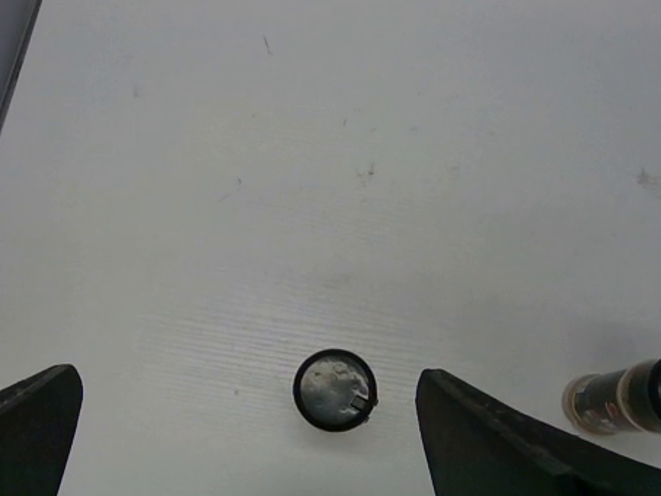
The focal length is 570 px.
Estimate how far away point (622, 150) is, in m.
0.40
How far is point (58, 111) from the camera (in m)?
0.44
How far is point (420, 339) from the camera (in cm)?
38.0
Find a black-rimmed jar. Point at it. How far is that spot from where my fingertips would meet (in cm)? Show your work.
Where the fingertips would meet: at (248, 380), depth ~ 14.9 cm
Black-rimmed jar: at (334, 390), depth ~ 27.3 cm
Forward = object depth - fingertip depth = 27.3 - 14.9 = 12.4 cm
Right of the fingertips ~ 3.7 cm
Down from the fingertips ~ 1.9 cm
Straight-line distance = sqrt(forward**2 + right**2 + down**2) = sqrt(12.4**2 + 3.7**2 + 1.9**2) = 13.1 cm
